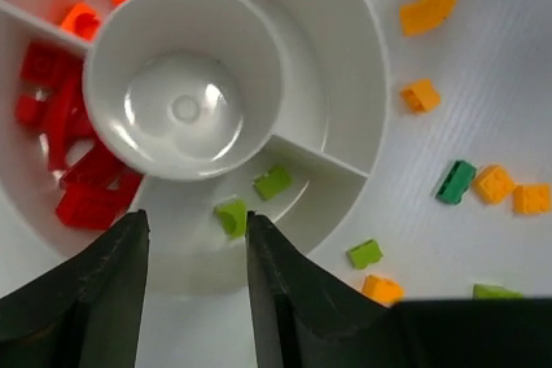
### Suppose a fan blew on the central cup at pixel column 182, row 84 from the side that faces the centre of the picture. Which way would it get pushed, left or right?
left

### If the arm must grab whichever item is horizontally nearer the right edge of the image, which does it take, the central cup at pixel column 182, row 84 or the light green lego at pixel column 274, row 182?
the light green lego

